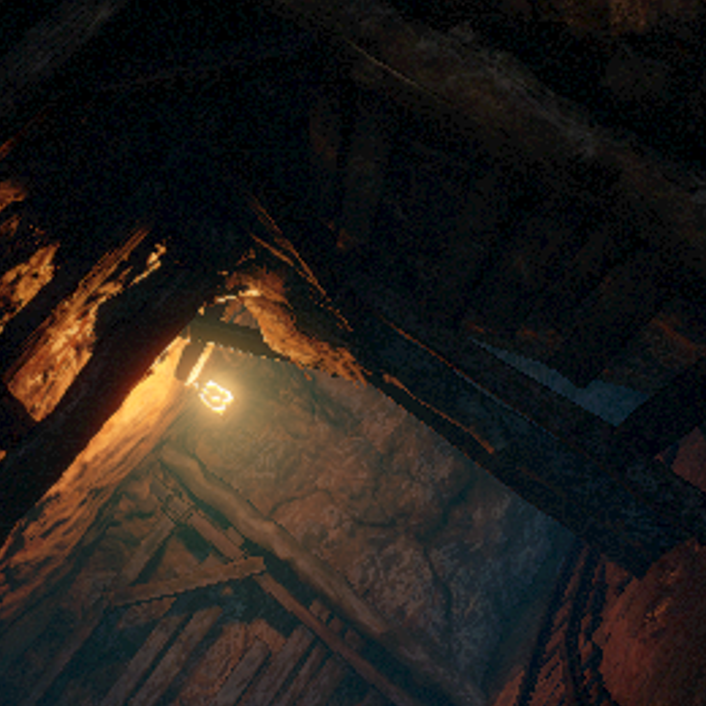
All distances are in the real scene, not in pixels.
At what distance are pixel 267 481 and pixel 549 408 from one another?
6664mm

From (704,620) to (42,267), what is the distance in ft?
14.6

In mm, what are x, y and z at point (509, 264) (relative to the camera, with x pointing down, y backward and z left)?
(-510, -4798, -816)

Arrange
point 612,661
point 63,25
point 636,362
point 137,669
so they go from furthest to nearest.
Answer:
1. point 137,669
2. point 612,661
3. point 636,362
4. point 63,25

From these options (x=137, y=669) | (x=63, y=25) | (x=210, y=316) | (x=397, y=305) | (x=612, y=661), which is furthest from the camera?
(x=137, y=669)

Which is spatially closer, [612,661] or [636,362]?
[636,362]

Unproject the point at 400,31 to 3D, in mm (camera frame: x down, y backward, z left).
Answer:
(-1304, -3366, -190)

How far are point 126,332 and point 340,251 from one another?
1.55 meters

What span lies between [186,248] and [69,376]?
6.45 ft

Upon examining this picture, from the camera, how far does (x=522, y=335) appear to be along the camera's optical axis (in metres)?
6.44

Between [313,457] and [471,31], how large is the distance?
8939mm

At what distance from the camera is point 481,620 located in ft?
39.1

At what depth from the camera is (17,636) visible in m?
10.6

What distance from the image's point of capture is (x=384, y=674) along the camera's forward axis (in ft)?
35.3

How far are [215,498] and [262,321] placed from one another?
14.1ft

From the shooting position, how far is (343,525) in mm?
11920

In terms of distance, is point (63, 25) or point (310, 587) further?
point (310, 587)

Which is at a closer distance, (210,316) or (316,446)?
(210,316)

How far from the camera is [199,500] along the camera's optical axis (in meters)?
11.5

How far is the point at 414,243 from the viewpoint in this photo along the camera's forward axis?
6027 mm

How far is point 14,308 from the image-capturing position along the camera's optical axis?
544 cm

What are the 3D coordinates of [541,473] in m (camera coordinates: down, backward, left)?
(0.85, -7.37, -1.42)

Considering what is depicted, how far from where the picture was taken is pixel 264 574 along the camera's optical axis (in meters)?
10.9
